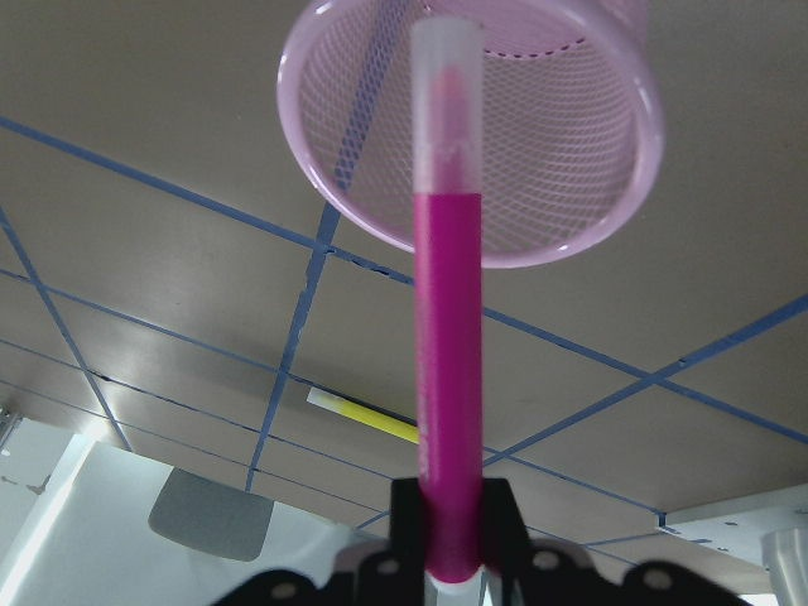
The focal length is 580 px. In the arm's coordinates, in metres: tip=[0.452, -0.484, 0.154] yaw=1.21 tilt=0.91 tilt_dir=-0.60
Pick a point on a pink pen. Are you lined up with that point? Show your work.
Pink pen: at (447, 43)
Going straight down, the gripper lands at: (541, 135)
Error right in the picture ≈ -0.022 m
Error up in the picture ≈ 0.095 m
Picture right, in the arm's axes = (cos(yaw), sin(yaw)) = (cos(1.21), sin(1.21)) = (0.353, 0.936)
Picture up, in the arm's axes = (-sin(yaw), cos(yaw)) = (-0.936, 0.353)
Move = error right × picture right + error up × picture up = -0.022 × (0.353, 0.936) + 0.095 × (-0.936, 0.353) = (-0.097, 0.013) m
Goal = tip + move = (0.452, -0.484) + (-0.097, 0.013) = (0.355, -0.471) m
Distance to move = √((-0.097)² + 0.013²) = 0.098 m
Lined up (within 0.02 m)? 0.098 ≥ 0.02, so no
